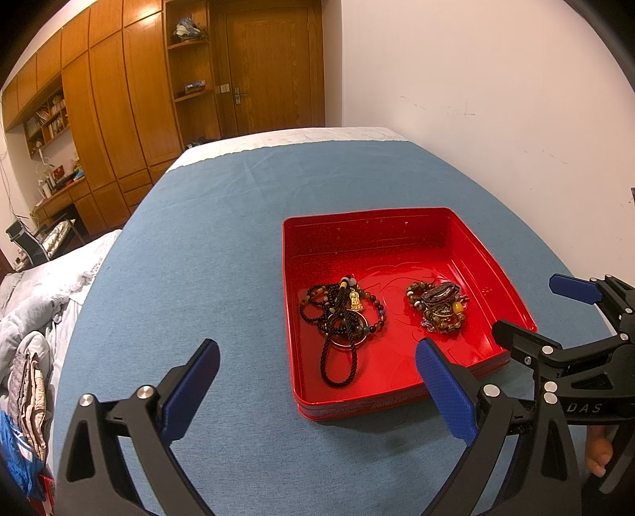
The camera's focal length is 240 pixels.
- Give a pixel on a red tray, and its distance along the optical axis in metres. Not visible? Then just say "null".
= 397,228, 0.338 metres
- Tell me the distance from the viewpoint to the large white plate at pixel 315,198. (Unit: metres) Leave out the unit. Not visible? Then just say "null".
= null
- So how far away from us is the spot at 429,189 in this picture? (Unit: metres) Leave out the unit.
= 0.514
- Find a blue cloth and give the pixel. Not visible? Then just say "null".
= 206,246
